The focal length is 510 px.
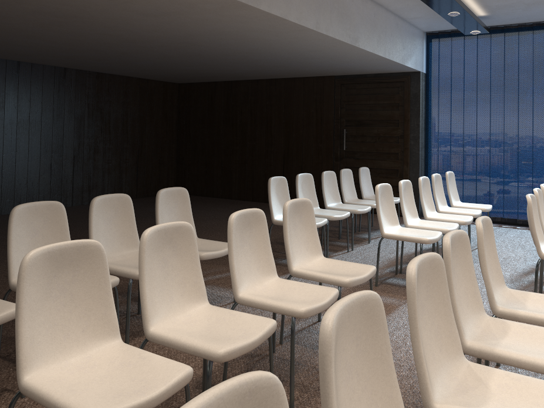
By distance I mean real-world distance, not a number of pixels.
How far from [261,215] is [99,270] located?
3.85 feet

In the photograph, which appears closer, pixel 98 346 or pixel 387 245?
pixel 98 346

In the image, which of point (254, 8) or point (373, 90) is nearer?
point (254, 8)

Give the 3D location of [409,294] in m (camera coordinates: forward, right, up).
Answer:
(1.80, 0.47, -0.30)

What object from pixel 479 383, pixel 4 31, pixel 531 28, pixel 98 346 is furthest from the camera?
pixel 531 28

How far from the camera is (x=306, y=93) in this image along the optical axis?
954 centimetres

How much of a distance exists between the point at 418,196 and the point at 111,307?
7127 mm

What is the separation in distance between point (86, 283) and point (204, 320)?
62 centimetres

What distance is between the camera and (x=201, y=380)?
2993 millimetres

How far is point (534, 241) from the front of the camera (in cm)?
411

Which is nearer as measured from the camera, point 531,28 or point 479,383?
point 479,383

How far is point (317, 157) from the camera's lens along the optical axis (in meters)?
9.56

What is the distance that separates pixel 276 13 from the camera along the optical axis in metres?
4.59

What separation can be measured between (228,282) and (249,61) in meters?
3.97

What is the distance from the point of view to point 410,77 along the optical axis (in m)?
8.45

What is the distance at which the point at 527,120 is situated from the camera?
25.5ft

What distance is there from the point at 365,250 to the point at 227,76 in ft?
16.1

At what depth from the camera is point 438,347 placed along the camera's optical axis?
2022mm

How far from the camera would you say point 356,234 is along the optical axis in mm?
7208

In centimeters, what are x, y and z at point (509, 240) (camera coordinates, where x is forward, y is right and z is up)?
(698, 316, -48)

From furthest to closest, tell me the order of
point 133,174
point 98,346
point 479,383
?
point 133,174 → point 98,346 → point 479,383

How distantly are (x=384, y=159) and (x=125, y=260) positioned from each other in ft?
20.0

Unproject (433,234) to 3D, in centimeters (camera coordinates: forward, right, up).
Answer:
(477, 148, -27)
